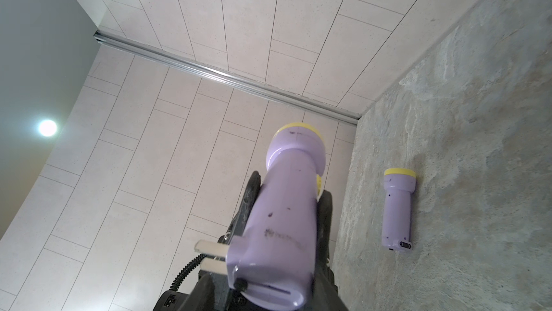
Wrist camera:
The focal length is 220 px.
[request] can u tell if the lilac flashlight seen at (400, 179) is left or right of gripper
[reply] right
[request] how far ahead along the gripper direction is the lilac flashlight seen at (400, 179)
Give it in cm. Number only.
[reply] 24.7
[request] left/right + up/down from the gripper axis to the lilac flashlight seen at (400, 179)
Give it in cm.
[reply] right by 23.0, then down by 10.2
